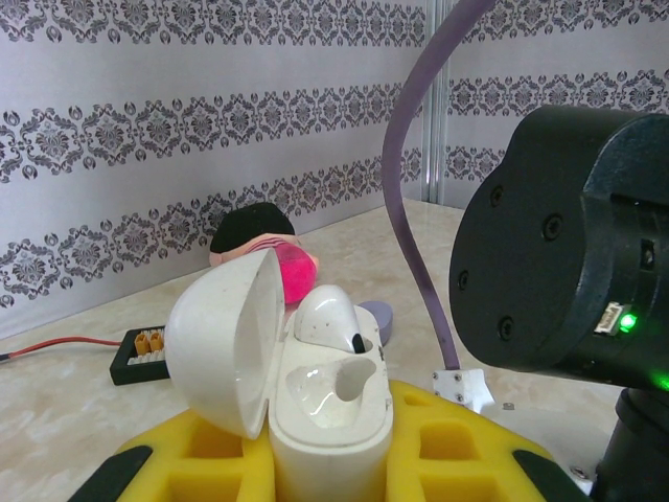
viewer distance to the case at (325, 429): 6.1 centimeters
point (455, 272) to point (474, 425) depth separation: 6.5 centimeters
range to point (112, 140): 48.9 centimeters
